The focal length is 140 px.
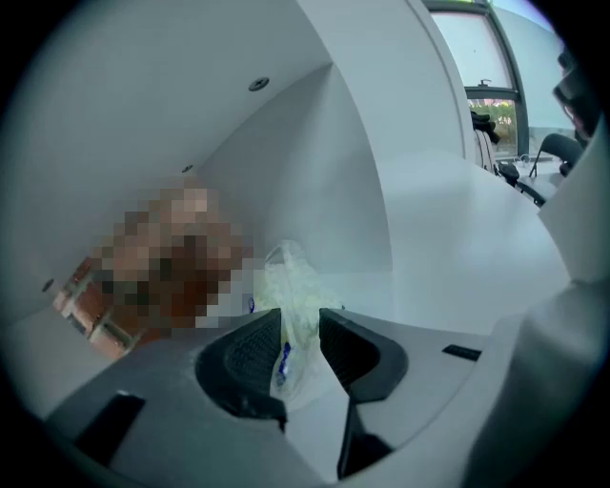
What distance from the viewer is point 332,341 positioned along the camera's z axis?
8.8 centimetres
